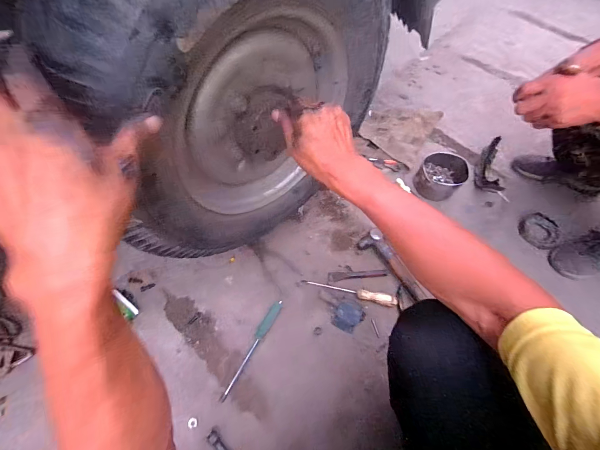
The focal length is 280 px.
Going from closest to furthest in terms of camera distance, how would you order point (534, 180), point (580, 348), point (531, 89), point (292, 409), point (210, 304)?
point (580, 348), point (531, 89), point (292, 409), point (210, 304), point (534, 180)

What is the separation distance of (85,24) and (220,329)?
2.131ft

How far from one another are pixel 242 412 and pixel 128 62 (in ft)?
2.235

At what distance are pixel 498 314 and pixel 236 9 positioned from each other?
0.409 metres

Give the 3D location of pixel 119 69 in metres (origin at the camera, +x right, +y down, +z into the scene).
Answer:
(-0.154, -0.133, 0.236)

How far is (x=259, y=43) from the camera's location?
356mm

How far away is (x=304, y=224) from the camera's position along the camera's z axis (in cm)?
82.5

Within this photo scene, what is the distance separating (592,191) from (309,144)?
1018 mm

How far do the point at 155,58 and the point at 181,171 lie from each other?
0.489 feet

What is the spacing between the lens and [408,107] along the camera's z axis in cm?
109.5

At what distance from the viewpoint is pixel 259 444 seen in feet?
1.930

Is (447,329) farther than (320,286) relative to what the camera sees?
No

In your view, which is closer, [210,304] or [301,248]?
[210,304]

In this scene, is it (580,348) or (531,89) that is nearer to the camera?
(580,348)

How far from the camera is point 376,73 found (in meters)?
0.522

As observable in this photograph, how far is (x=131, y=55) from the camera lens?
234 millimetres

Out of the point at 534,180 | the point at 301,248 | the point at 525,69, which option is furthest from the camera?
the point at 525,69

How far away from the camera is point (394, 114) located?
976 millimetres

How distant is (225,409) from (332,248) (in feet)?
1.558

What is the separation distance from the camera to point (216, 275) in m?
0.761

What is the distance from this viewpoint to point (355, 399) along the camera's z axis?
66.6 centimetres

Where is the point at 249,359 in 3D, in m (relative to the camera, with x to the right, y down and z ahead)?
(-0.123, 0.326, 0.668)

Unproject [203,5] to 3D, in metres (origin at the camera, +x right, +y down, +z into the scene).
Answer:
(-0.087, -0.196, 0.247)
